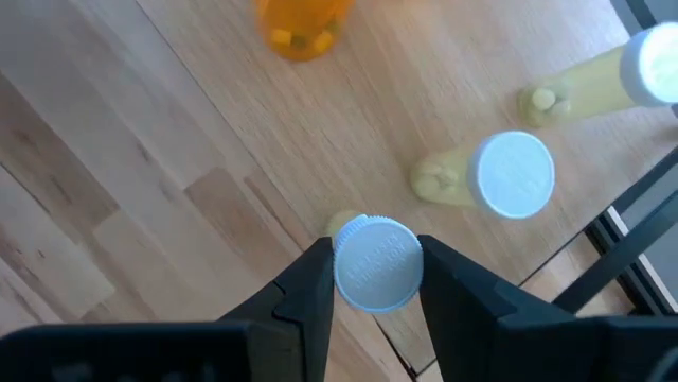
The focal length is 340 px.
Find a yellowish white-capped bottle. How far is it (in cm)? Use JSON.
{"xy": [378, 263], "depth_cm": 9.5}
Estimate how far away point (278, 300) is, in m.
0.07
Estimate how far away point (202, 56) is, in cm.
14.2
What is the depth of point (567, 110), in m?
0.16
